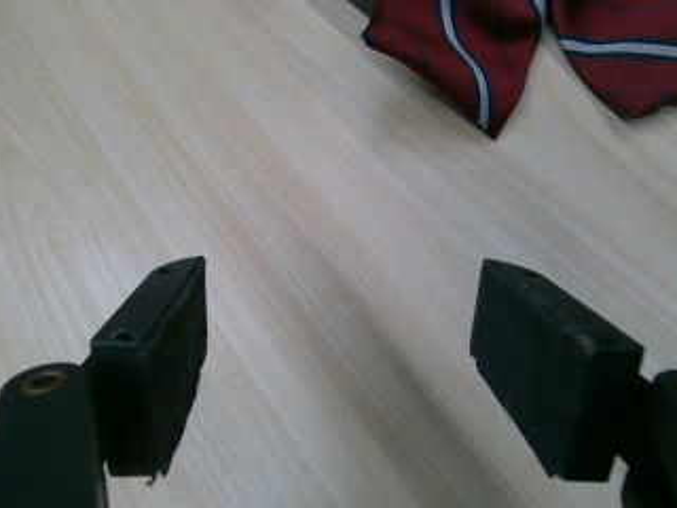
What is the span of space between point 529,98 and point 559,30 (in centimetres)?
2.8

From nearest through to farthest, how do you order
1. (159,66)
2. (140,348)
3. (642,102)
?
(140,348) < (642,102) < (159,66)

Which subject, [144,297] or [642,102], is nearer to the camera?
[144,297]

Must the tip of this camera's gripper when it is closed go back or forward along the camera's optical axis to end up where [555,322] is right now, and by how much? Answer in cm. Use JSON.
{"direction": "back", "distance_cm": 3.7}

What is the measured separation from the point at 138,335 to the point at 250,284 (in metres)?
0.10

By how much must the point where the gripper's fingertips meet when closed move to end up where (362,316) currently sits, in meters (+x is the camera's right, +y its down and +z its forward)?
(0.010, 0.015, 0.046)

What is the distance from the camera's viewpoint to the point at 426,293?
159mm

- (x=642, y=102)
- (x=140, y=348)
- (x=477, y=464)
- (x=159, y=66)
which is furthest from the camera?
(x=159, y=66)

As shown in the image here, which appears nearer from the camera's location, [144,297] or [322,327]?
[144,297]

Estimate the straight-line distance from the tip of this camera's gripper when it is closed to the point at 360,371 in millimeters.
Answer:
53

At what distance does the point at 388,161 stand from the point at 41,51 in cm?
17.7

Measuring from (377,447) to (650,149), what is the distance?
0.450 ft

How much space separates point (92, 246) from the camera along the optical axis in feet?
0.57

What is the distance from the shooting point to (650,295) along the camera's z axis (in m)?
0.15

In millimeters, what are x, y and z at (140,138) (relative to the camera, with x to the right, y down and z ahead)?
(-84, -49, 188)

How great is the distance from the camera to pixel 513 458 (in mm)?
143

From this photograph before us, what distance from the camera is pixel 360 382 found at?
152 mm

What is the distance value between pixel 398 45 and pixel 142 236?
0.12 metres

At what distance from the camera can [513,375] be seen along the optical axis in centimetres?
8.9

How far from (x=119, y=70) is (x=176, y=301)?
166 millimetres

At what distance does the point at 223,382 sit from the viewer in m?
0.16

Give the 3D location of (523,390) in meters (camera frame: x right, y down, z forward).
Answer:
(0.033, 0.024, 0.085)

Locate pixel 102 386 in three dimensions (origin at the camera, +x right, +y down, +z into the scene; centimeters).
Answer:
(-3.5, 1.9, 6.4)

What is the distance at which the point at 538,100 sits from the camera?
0.18 m

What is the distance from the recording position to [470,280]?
160 millimetres

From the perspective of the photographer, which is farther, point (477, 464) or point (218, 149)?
point (218, 149)

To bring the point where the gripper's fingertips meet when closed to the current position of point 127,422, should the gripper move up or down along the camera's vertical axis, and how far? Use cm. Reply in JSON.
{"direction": "down", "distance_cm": 1.9}
